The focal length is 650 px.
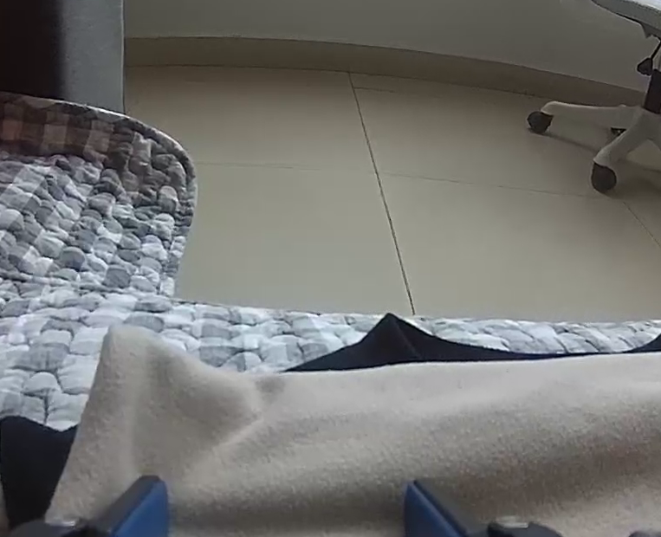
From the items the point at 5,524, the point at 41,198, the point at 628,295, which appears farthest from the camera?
the point at 628,295

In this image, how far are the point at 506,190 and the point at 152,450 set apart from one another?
4.280ft

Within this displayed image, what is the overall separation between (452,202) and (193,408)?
1165 mm

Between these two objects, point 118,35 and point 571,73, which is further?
point 571,73

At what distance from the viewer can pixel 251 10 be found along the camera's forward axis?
1841mm

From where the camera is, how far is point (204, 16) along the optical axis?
1.835 m

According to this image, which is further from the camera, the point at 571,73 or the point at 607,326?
the point at 571,73

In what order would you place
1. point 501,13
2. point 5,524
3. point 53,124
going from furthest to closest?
1. point 501,13
2. point 53,124
3. point 5,524

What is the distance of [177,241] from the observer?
1.465 ft

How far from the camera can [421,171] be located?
139.6 centimetres

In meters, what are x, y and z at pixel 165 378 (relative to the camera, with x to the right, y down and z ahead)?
(-0.043, 0.028, 0.163)

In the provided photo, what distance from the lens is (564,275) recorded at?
1.104 meters

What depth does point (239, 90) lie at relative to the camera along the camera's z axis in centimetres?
173.1

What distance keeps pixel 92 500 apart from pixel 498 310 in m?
0.922

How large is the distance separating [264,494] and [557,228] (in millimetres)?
1204

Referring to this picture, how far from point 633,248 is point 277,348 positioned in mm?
1174

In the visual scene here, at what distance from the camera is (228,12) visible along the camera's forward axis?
6.032ft

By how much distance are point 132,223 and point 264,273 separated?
0.591 m

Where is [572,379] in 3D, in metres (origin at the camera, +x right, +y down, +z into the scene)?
(0.079, 0.034, 0.198)

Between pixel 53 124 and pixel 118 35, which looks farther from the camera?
pixel 118 35

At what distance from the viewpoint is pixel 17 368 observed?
0.709 ft

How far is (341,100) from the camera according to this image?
5.674 feet

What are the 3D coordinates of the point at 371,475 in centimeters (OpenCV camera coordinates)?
(1.1, 5.3, 16.2)
